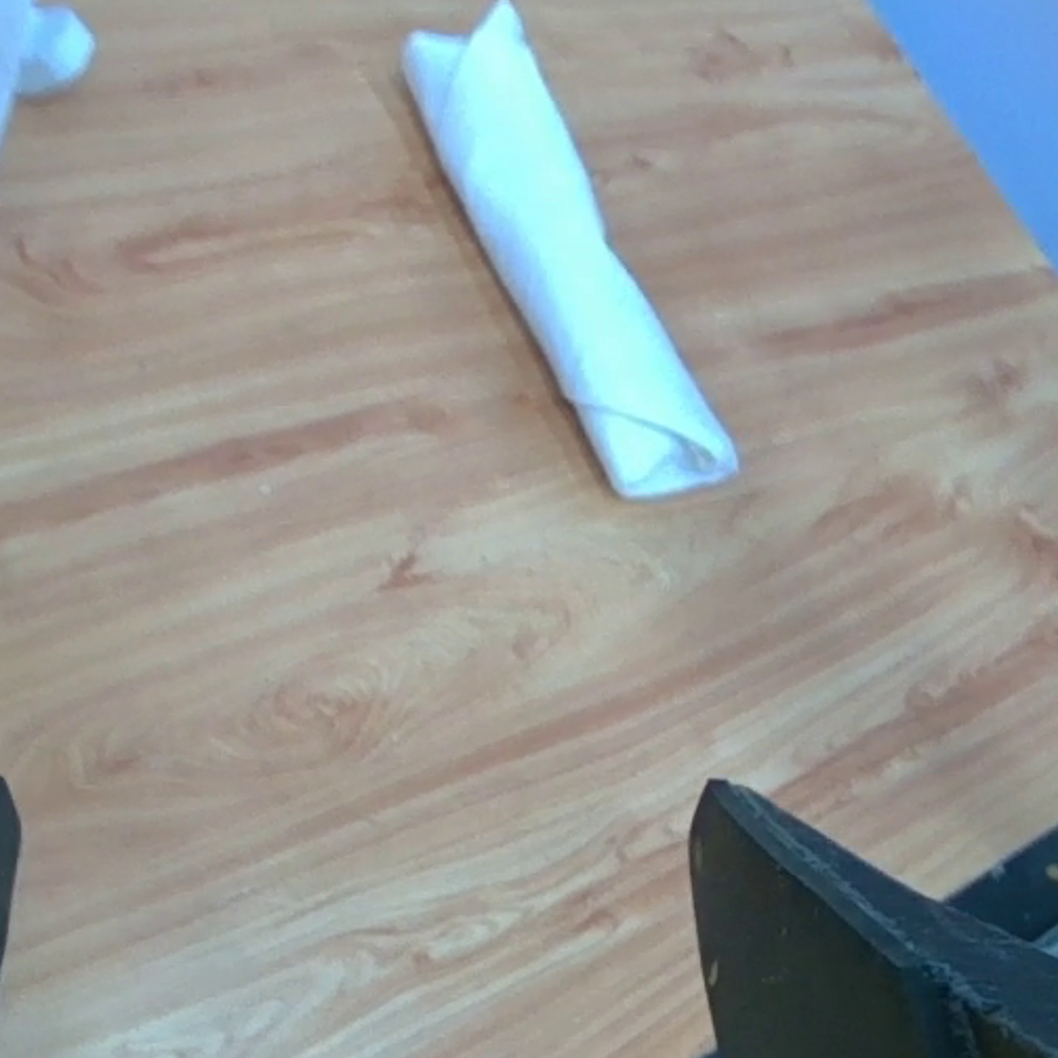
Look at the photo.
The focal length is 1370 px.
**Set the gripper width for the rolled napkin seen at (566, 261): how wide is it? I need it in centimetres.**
4.9cm

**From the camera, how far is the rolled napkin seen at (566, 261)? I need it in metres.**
0.568m

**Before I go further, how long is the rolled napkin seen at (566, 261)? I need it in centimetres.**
22.6cm

